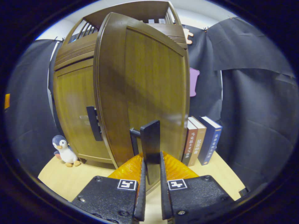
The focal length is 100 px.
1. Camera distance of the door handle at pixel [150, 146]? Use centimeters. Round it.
11 centimeters.
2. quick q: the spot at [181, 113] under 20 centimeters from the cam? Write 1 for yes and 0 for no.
0
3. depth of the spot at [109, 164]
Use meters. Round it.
0.49 meters.
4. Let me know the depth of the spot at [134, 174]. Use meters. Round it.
0.08 meters.
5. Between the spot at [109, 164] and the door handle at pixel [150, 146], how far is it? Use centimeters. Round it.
55 centimeters.
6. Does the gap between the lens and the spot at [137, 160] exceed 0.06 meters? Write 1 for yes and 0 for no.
1
